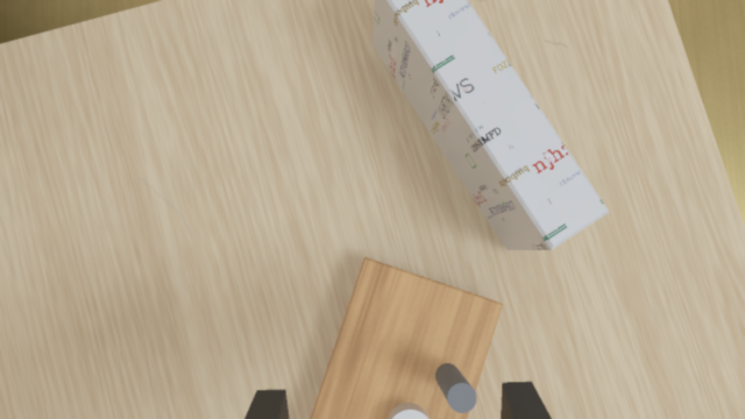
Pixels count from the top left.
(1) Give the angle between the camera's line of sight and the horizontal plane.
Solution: 86 deg
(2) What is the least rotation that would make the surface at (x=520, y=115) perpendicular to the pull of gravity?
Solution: 0 deg
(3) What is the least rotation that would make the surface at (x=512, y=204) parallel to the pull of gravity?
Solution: 0 deg
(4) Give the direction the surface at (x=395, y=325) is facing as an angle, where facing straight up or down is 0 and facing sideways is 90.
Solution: 0 deg
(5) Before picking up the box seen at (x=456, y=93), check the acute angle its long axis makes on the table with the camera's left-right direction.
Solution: 57 deg
